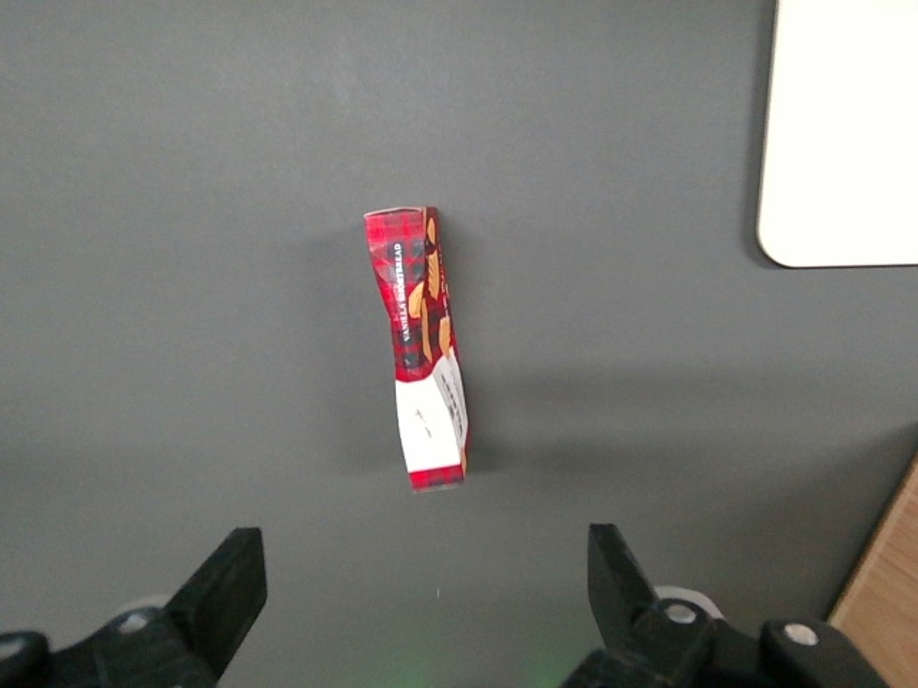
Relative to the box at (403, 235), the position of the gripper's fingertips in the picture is lower.
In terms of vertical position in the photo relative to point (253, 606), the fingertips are further up.
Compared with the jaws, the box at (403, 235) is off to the left.
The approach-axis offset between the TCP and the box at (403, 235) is 23.8 cm.
